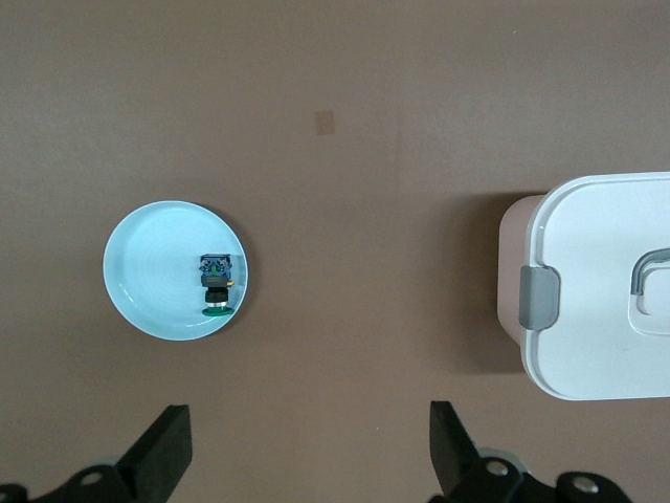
**Question:** After a 20 cm push forward along its pointing axis, is the end effector still shy of the green cap near x=215, y=283? (Y/N)
**Answer:** Y

**Question:** After a 85 cm push forward along its pointing axis, is the end effector still shy of the blue plate near x=152, y=267? (Y/N)
**Answer:** N

**Question:** sideways and vertical correction to aim the gripper at the blue plate near x=152, y=267 (centimeters)? No need to be exact. Digits only. Use signs: + is right and up.
**Answer:** [-24, +1]

**Question:** The green cap near x=215, y=283 sits on which side of the fingers, left or right?
**Answer:** left

